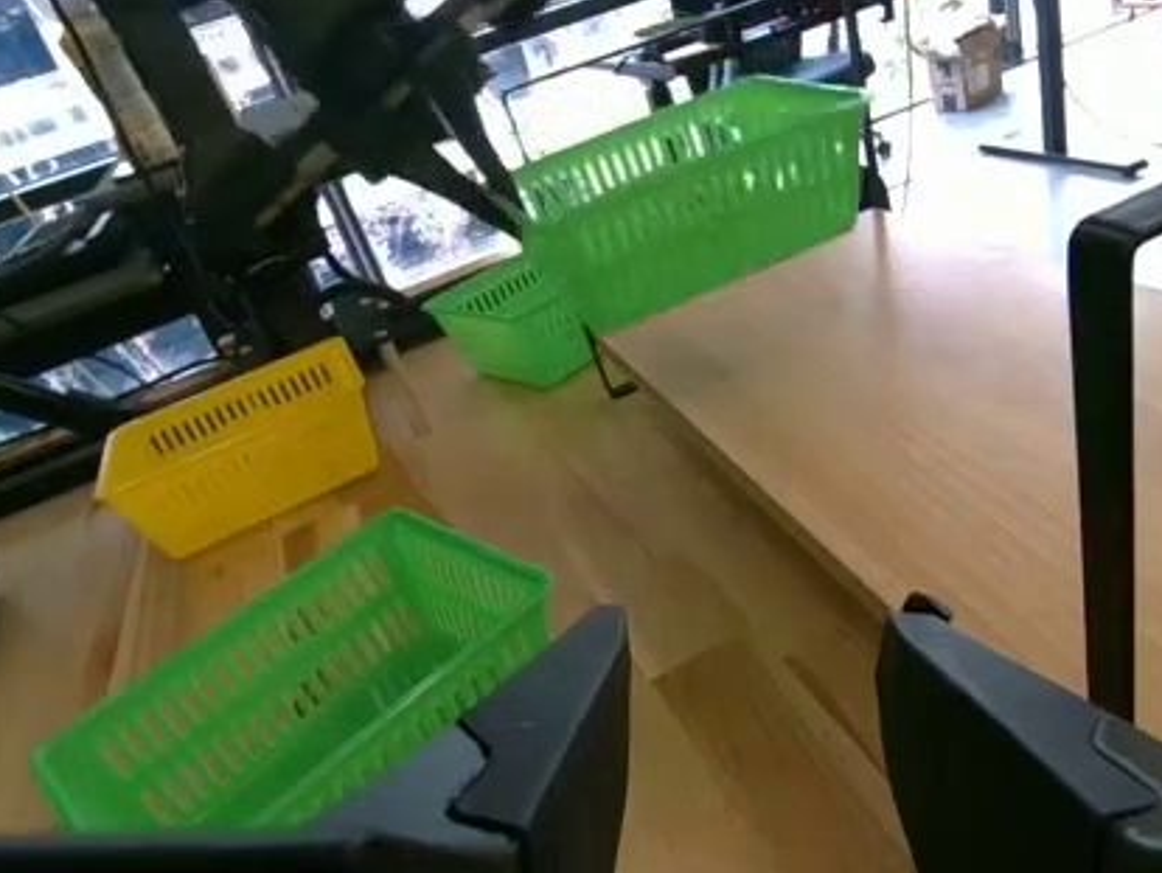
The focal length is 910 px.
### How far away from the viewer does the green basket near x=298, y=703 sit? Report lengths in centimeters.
35.3 cm

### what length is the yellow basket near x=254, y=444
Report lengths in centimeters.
14.1 cm

